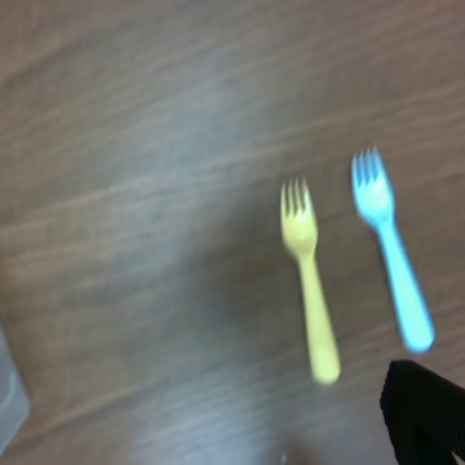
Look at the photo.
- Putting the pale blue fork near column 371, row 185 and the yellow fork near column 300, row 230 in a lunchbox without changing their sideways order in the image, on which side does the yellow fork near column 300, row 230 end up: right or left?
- Left
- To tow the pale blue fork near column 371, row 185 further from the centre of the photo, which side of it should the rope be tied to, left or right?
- Right
